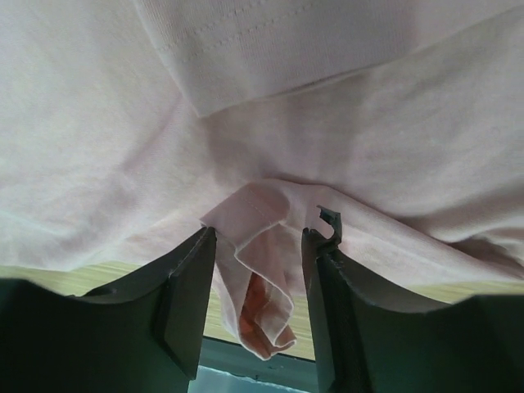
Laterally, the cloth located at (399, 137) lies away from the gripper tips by 0.057 meters to the right.
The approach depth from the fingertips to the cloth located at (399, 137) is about 0.017 meters.
